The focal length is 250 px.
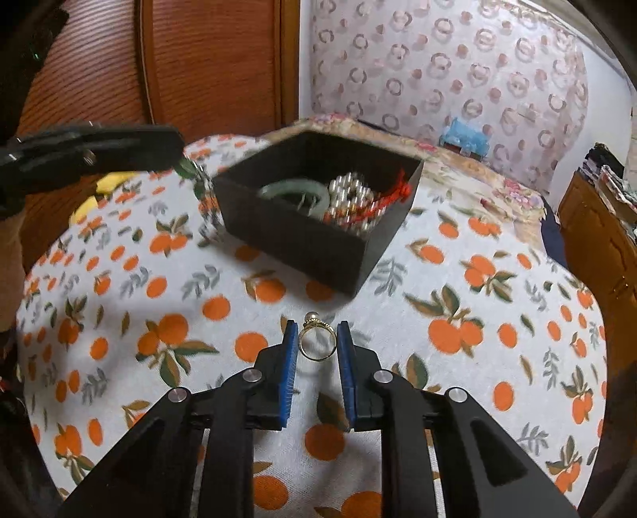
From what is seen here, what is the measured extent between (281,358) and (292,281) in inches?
3.50

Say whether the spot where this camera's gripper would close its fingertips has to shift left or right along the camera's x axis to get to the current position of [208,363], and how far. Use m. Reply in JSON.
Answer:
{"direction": "left", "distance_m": 0.068}

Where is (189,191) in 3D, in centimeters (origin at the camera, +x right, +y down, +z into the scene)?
(-15.4, -9.3, 25.7)

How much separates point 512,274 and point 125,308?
13.44 inches

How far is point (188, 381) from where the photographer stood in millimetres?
123

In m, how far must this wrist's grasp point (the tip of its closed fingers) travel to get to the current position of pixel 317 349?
0.016

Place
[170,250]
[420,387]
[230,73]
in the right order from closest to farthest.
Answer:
[420,387] → [170,250] → [230,73]

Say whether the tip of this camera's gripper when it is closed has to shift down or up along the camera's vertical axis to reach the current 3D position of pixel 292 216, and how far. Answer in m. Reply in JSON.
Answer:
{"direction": "up", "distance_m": 0.067}

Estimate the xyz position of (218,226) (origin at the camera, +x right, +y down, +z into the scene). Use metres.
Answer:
(-0.092, -0.040, 0.213)

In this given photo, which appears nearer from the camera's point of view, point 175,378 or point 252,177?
point 175,378

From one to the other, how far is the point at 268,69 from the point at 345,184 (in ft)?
3.937

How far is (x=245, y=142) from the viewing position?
0.349 meters

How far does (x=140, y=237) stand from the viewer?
20.7 centimetres

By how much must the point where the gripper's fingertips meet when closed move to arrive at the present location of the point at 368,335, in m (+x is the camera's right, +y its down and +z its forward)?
(0.030, 0.005, 0.017)

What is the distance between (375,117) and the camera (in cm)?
174.7

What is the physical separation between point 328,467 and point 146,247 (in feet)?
0.772

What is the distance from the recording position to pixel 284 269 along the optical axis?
18.0cm

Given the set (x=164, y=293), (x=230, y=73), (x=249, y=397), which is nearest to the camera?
(x=249, y=397)

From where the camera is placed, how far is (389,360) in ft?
0.443

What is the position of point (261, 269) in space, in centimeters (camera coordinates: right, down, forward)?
(-4.2, 0.1, 18.0)

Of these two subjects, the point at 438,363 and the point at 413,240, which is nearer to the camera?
the point at 438,363

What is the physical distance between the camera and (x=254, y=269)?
0.180m

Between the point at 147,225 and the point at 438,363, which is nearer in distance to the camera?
the point at 438,363

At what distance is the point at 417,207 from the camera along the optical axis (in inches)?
9.17

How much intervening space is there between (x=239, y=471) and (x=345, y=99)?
2.302 m

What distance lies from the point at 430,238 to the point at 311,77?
7.521ft

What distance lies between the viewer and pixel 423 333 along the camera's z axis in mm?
146
